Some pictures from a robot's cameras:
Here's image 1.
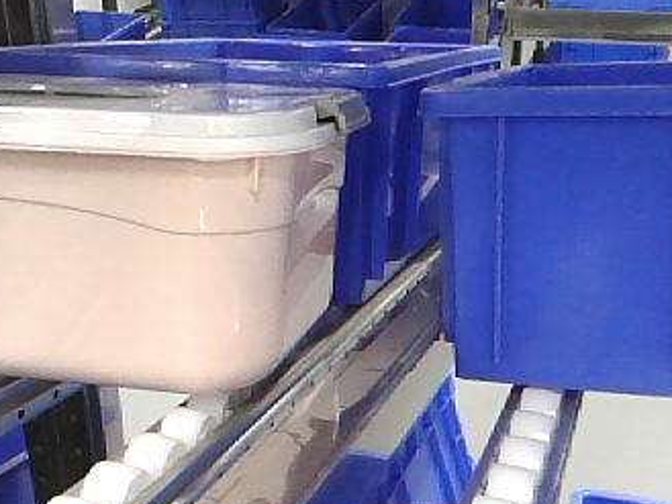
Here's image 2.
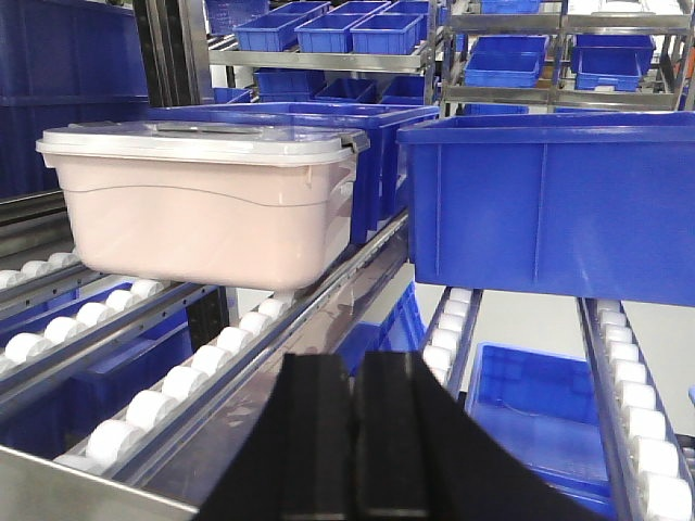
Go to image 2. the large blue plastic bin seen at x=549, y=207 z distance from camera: 52.8cm
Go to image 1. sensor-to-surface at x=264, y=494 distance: 50.5cm
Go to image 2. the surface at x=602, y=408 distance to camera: 40.7cm
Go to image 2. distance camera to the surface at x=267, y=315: 50.9cm
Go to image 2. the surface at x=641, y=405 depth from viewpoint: 39.6cm
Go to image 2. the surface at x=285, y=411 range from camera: 9.3cm
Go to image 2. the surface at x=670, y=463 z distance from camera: 32.3cm
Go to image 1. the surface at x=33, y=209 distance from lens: 50.1cm
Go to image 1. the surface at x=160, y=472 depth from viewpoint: 47.7cm
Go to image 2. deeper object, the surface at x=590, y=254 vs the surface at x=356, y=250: the surface at x=356, y=250
